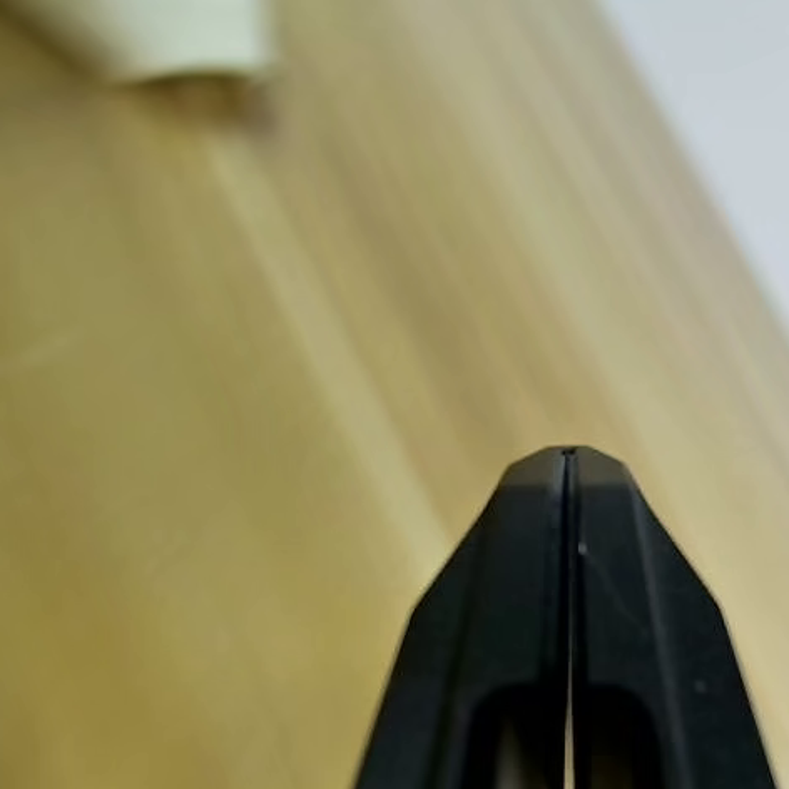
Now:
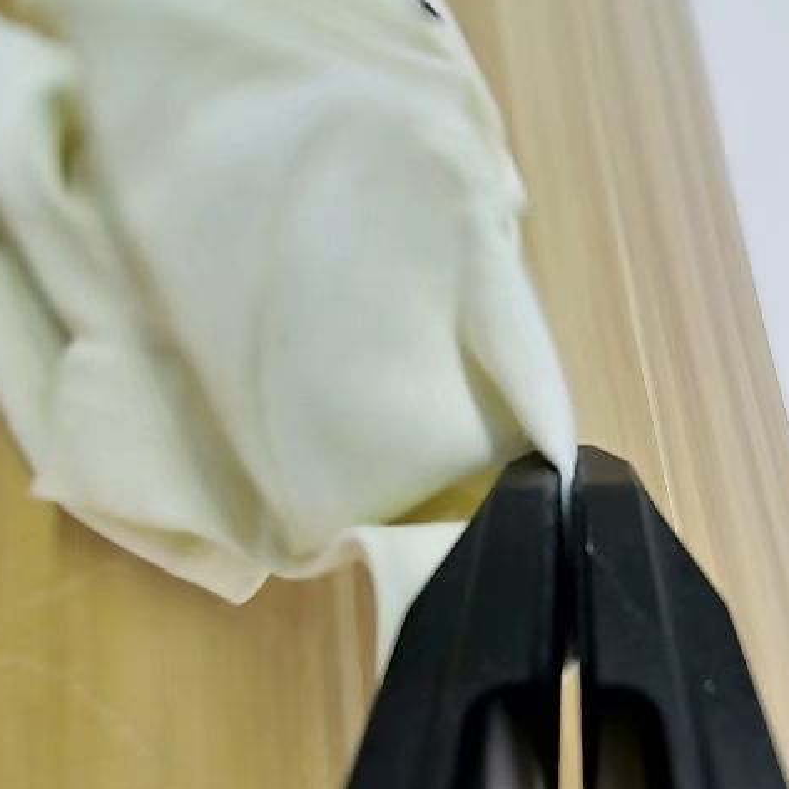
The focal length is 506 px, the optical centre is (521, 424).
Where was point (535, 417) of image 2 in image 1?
moved
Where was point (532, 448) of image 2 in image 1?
on the gripper
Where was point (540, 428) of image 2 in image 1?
moved
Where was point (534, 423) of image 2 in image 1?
moved
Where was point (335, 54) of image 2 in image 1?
out of view
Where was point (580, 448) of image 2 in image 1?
on the gripper
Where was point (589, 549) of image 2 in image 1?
on the gripper
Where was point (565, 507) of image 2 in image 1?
on the gripper
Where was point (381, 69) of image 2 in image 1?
out of view
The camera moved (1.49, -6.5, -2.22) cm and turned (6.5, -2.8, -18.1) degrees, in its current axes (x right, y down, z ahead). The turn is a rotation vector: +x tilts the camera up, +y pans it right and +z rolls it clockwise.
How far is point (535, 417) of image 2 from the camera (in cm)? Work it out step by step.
Match in image 1: it moved, so can't triangulate
Depth by eye ≈ 8.5 cm
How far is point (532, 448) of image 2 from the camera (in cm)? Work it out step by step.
Match in image 1: it moves with the camera, so can't triangulate
Depth by eye ≈ 8.4 cm
